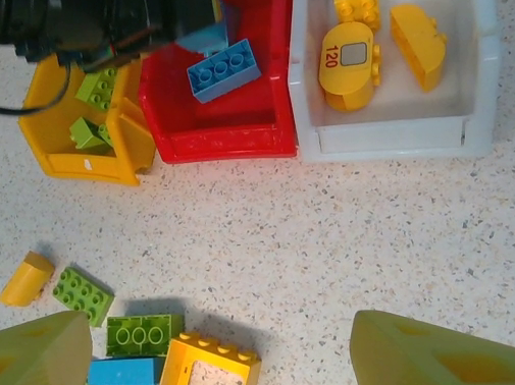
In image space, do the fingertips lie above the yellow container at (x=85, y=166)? no
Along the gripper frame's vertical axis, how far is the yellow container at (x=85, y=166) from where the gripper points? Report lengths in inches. down 3.3 inches
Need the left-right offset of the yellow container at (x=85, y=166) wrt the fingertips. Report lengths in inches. left 5.0 inches
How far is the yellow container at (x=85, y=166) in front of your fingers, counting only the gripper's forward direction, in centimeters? around 28.1 centimeters
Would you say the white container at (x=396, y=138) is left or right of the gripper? right
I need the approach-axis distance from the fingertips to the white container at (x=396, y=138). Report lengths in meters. around 0.185 meters
